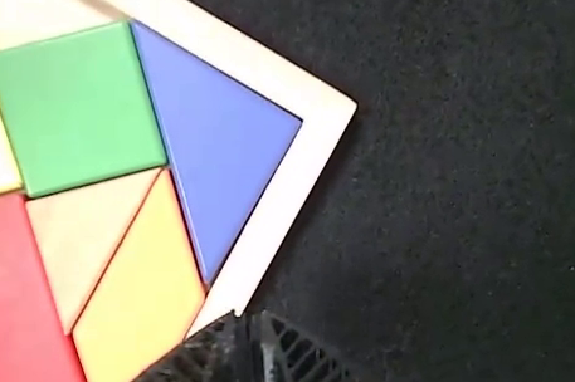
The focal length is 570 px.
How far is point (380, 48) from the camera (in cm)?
15.5
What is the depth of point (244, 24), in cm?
15.3
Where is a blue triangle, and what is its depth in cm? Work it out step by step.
Location: (220, 160)
Opposite edges: (168, 155), (298, 118)
Size in pixels = √((298 - 168)² + (155 - 118)²) = 135 px
Actual size ≈ 3.6 cm
Distance = focal length · actual size / size in pixels = 570 · 3.6 / 135 = 15.2 cm
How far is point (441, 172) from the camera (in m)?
0.16
